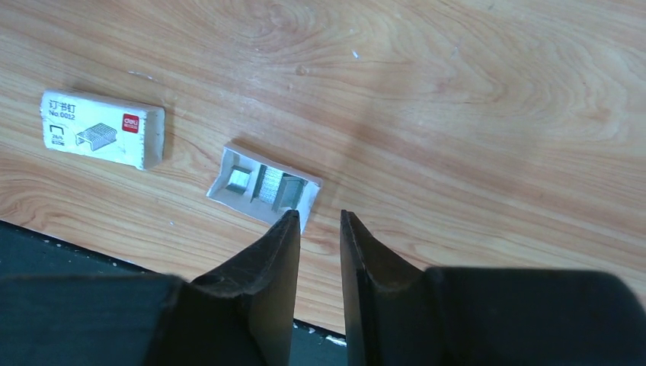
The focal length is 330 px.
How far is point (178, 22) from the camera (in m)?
0.16
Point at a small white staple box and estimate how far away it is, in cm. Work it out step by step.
Location: (97, 126)
Edge pixels: (96, 157), (108, 97)
Size in pixels = sqrt((108 - 96)**2 + (157 - 97)**2) = 61 px
Actual size ~ 3.1 cm
Distance = focal length * actual size / size in pixels = 330 * 3.1 / 61 = 16.8 cm
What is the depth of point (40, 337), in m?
0.03
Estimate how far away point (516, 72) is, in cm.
15.2
